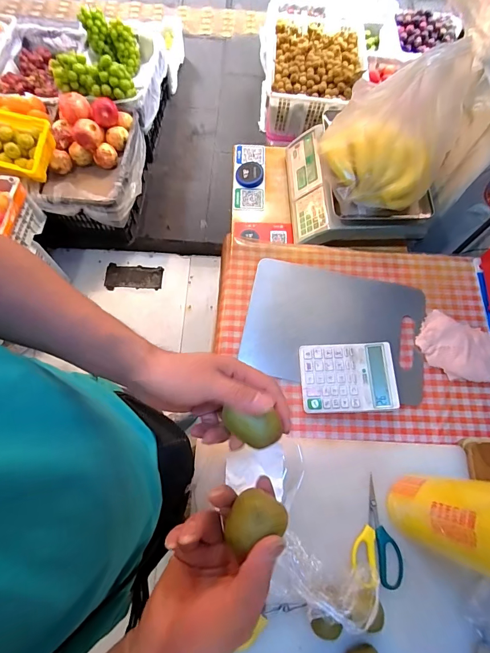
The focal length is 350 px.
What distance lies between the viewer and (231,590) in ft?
0.855

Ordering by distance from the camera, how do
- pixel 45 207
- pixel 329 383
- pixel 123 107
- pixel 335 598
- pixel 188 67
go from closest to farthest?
pixel 335 598 < pixel 329 383 < pixel 45 207 < pixel 123 107 < pixel 188 67

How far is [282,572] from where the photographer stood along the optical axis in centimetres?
50.5

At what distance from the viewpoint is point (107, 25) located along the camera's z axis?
159.4 centimetres

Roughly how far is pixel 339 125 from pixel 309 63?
0.776 meters

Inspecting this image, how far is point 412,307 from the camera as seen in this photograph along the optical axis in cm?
71.0

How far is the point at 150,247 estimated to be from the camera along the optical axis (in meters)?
1.651

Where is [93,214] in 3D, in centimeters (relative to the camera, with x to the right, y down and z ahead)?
(-59.6, -44.1, 139.6)

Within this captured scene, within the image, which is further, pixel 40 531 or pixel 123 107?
pixel 123 107

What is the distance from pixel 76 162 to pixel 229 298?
117.3 cm

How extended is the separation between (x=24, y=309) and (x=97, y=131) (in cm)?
133.3

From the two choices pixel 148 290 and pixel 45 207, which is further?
pixel 148 290

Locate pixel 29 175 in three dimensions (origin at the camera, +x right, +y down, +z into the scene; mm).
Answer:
(-790, -553, 1300)

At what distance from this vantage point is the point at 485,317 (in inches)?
28.18

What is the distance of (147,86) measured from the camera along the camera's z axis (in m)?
1.591

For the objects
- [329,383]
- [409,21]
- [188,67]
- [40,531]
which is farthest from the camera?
[188,67]

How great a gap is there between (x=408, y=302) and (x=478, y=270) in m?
0.184

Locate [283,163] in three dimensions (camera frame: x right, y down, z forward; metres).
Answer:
(0.113, -0.481, 1.043)

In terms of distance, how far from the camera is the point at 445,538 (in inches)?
16.73

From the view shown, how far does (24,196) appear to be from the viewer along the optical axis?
1.251 metres

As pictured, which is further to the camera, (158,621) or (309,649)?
(309,649)

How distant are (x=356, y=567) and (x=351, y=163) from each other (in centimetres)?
75.5

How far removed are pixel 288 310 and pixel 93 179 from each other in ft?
3.825
